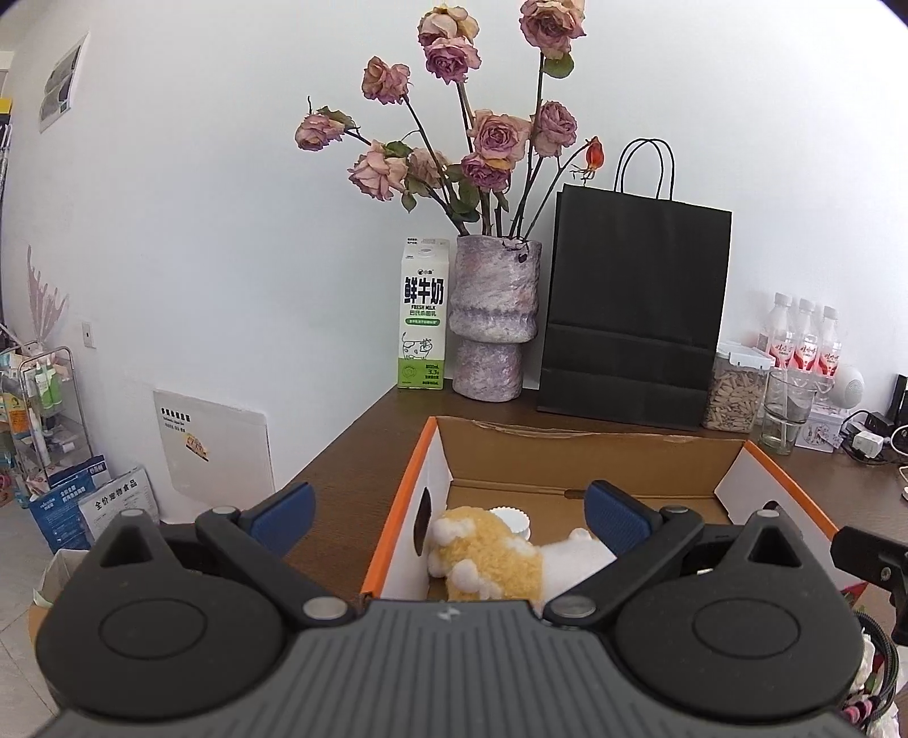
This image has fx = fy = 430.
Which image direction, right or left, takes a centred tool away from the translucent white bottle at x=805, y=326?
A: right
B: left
B
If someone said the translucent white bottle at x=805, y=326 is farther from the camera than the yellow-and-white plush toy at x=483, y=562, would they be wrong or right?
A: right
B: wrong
A
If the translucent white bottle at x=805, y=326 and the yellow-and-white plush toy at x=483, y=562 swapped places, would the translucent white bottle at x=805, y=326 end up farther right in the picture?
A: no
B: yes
A
